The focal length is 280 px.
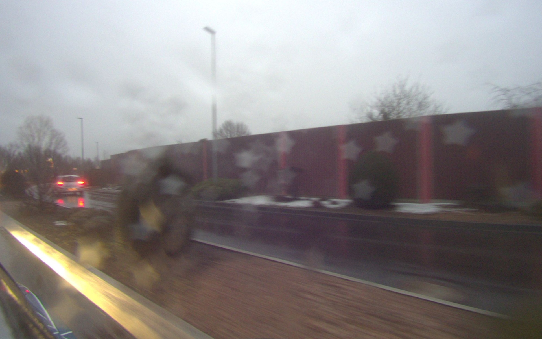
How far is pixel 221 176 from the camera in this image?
1615 cm

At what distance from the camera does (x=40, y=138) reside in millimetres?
9748

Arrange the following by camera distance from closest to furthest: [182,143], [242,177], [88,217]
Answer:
[88,217] < [242,177] < [182,143]

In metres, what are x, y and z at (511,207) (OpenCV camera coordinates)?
(6.42, 0.99, 7.38)

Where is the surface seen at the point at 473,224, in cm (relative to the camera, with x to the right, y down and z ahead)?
(499, 131, 680)

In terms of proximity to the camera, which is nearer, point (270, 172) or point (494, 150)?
point (494, 150)

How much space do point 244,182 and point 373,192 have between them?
648 cm

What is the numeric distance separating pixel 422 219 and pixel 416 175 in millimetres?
2839

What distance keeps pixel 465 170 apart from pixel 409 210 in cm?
263

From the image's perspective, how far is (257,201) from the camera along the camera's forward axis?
37.8 feet

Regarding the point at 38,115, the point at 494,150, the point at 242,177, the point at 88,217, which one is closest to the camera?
the point at 88,217

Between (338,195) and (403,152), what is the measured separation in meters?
2.91

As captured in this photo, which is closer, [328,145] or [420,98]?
[420,98]

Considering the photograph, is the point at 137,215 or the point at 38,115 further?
the point at 137,215

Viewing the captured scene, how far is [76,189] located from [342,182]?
62.1 ft

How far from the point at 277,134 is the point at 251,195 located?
3079 mm

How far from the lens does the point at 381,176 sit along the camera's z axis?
340 inches

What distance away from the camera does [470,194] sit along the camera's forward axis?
8.92m

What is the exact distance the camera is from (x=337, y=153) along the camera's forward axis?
11529mm

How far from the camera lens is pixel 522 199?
8321mm

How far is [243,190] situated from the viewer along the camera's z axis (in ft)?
44.4

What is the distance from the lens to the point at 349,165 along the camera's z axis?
11212mm

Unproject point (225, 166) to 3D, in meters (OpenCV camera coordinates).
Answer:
(-2.36, -0.11, 15.93)
